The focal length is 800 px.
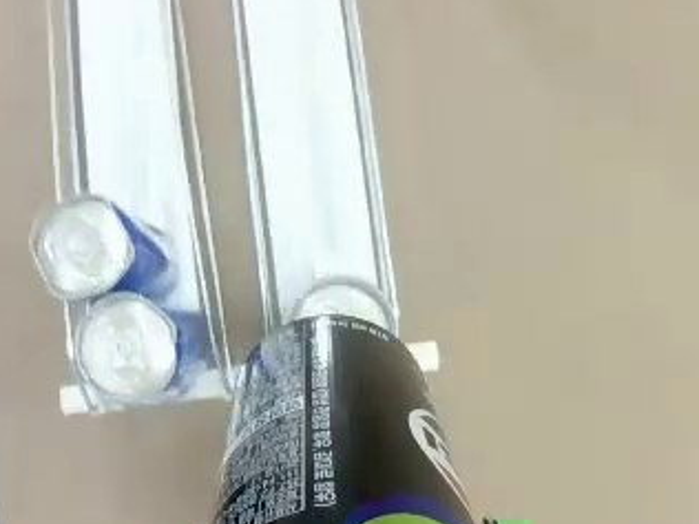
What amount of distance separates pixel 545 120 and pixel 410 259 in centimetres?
13.6

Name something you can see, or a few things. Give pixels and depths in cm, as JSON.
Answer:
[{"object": "dispenser", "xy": [301, 67], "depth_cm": 52.7}]

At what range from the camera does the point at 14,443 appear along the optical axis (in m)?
0.499

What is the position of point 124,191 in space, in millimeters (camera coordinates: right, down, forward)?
(-148, -49, 514)

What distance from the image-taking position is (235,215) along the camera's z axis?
0.517 m

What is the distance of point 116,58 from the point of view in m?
0.524

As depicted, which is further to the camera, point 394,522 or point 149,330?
point 149,330

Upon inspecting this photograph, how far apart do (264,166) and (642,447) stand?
12.61 inches

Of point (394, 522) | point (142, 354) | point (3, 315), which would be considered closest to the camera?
point (394, 522)

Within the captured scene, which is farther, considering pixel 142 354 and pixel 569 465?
pixel 569 465

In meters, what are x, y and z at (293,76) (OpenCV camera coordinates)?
(-0.037, -0.125, 0.526)

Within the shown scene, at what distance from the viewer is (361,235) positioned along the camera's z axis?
51.6 cm

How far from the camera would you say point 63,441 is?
501 millimetres

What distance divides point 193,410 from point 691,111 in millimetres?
409

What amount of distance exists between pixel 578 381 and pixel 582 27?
250 mm

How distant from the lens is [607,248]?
0.529 metres

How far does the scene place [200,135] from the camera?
0.522m

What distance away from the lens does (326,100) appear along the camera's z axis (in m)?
0.525
